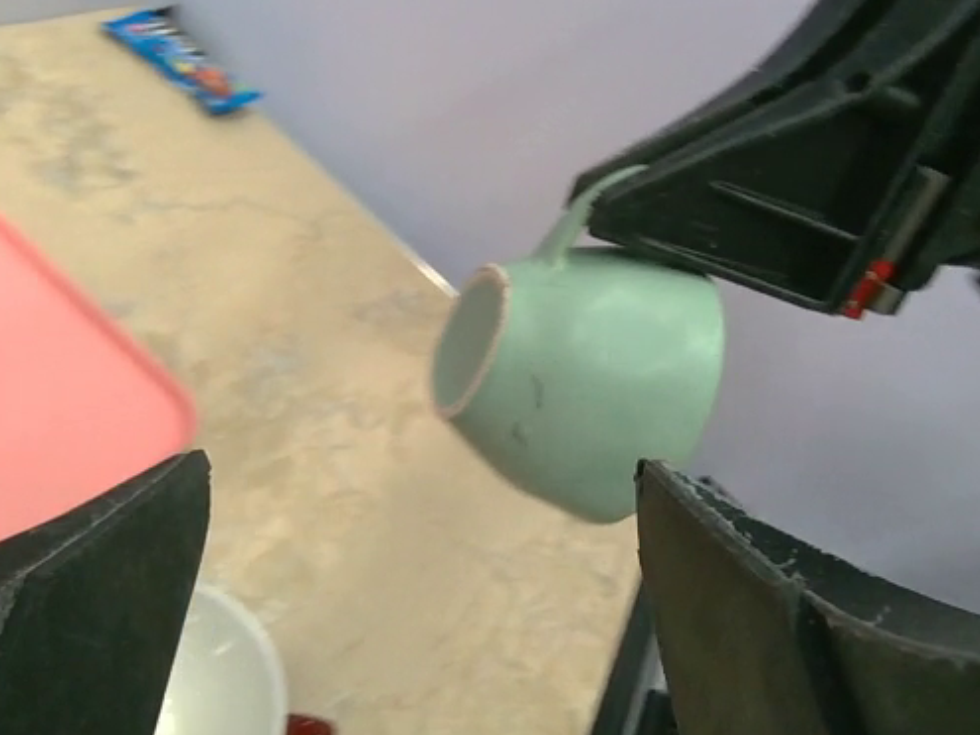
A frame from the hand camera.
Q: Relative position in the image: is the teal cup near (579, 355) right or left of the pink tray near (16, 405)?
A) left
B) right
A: B) right
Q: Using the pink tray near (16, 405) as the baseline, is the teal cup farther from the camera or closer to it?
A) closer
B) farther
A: A) closer
